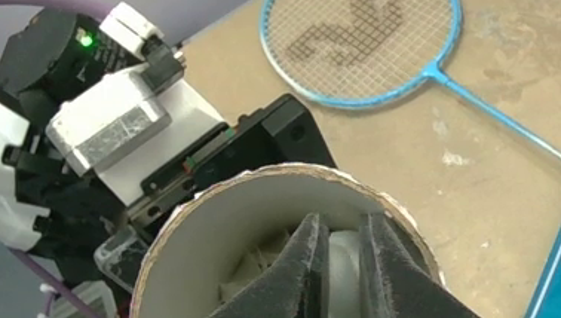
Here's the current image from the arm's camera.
the spot at x=511, y=23 depth from viewpoint (mm) ... 615
distance camera to the spot at x=17, y=190 (mm) ... 417
the spot at x=389, y=34 distance to camera (mm) ... 660
distance camera to the spot at x=434, y=239 (mm) ... 543
